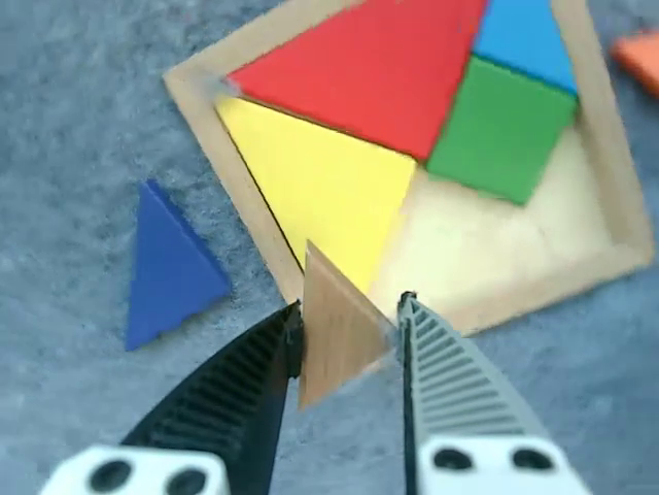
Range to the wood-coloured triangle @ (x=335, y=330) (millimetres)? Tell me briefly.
Along the camera's viewing axis, the wood-coloured triangle @ (x=335, y=330) is 122 millimetres out.

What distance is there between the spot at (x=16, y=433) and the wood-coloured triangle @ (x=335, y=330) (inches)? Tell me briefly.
distance from the spot at (x=16, y=433) to the wood-coloured triangle @ (x=335, y=330) is roughly 6.2 inches

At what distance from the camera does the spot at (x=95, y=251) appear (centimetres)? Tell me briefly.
The spot at (x=95, y=251) lies at roughly 16.8 centimetres from the camera.

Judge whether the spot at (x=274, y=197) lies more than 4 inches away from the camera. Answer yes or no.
yes

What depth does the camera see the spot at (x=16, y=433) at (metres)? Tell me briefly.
Looking through the camera, the spot at (x=16, y=433) is about 0.191 metres away.

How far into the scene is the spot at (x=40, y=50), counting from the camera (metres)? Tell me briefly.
Looking through the camera, the spot at (x=40, y=50) is about 0.149 metres away.

